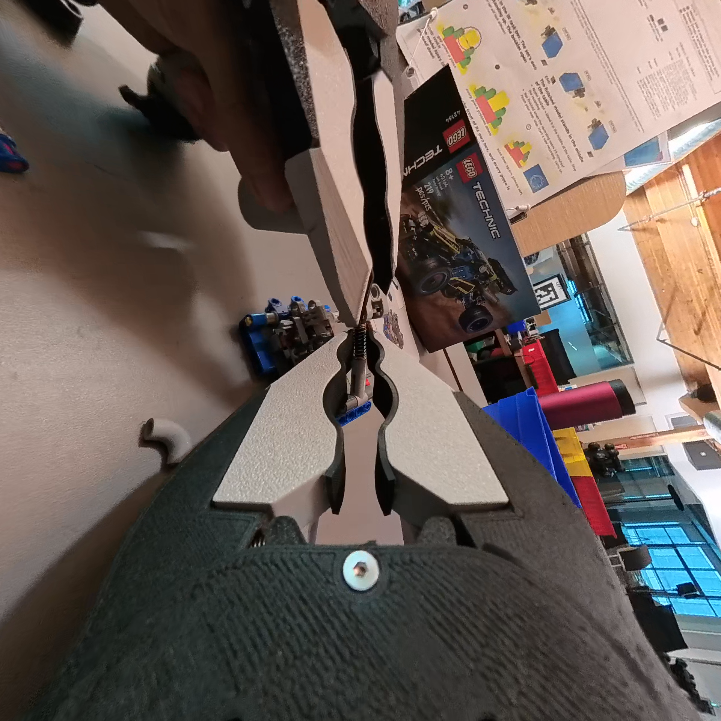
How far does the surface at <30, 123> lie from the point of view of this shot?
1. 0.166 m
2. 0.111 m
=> 2
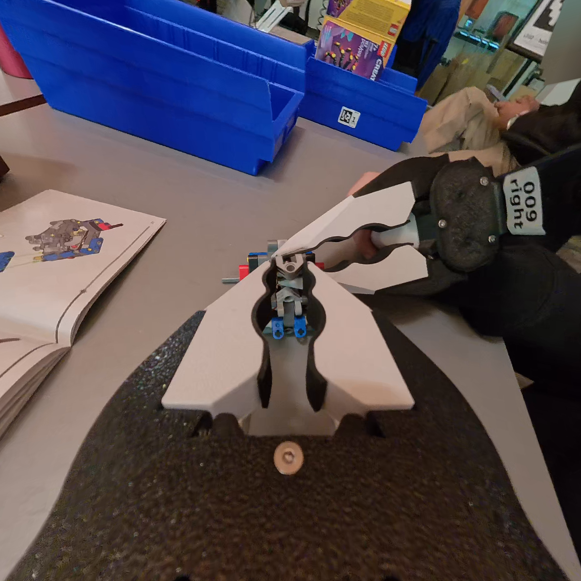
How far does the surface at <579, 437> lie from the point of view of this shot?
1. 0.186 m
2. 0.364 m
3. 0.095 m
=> 1
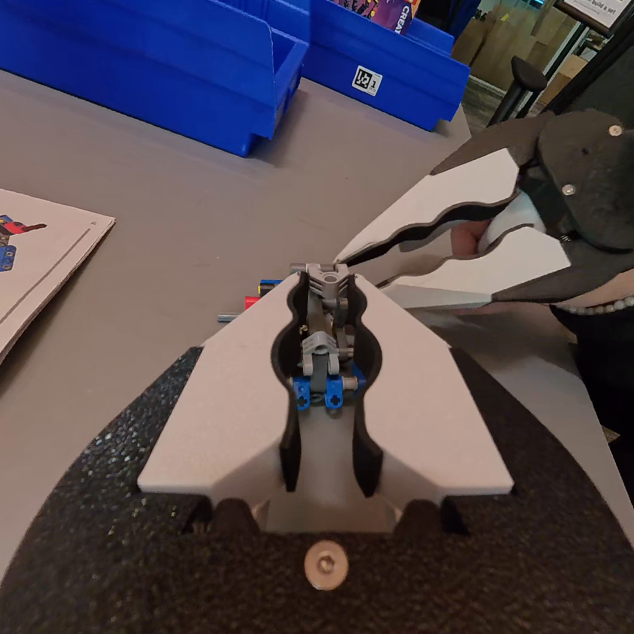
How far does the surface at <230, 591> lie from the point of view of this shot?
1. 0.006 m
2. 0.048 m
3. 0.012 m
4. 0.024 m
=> 2
